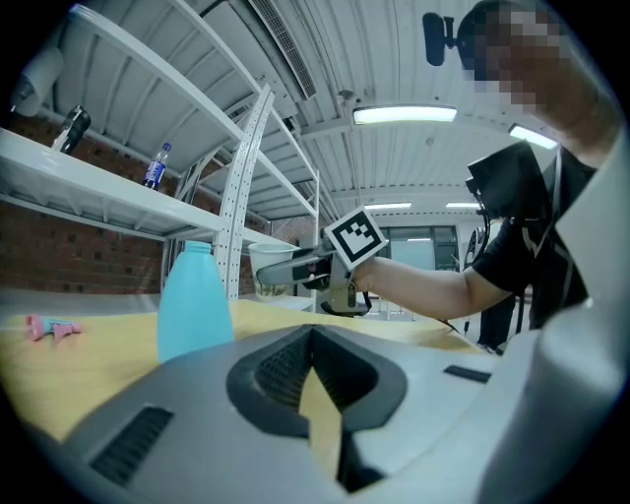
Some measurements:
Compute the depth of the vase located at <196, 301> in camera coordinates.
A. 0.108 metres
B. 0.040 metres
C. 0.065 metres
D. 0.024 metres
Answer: A
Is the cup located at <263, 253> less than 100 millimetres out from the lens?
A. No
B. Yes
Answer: A
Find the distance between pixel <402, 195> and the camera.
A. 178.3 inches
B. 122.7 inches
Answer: B
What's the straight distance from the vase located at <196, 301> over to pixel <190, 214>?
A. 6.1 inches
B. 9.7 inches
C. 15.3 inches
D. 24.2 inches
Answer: C
